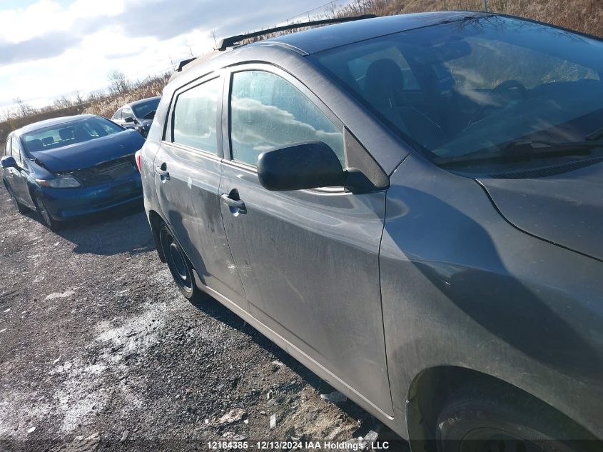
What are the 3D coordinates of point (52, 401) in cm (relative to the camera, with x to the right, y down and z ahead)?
(-173, 122, 377)

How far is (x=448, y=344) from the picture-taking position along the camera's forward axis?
1.74m

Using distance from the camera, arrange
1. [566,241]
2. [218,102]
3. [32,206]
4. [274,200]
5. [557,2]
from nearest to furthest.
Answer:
[566,241]
[274,200]
[218,102]
[32,206]
[557,2]

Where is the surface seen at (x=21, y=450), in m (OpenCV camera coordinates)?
(-1.73, 1.38, 3.34)

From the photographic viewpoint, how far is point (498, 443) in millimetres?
1786

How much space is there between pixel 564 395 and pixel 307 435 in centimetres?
170

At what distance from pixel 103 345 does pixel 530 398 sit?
363 centimetres

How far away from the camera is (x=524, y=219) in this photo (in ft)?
5.35

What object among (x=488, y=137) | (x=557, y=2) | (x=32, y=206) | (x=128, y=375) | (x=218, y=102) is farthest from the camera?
(x=557, y=2)

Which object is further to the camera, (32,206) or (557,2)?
(557,2)

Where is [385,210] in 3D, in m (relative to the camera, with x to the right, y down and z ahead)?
(0.31, -0.06, 2.01)

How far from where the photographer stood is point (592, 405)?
1388mm

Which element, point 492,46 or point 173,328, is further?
point 173,328

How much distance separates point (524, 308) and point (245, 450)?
1895 millimetres

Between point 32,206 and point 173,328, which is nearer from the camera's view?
point 173,328

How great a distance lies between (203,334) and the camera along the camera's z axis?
13.7 ft

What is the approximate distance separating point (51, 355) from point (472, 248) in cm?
389

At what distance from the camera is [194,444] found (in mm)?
3021

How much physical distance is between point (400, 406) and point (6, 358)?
387cm

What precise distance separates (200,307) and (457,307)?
3.23 m

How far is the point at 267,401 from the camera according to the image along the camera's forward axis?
10.6 feet

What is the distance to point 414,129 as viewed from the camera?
2.15 metres

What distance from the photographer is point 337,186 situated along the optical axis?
2188 mm
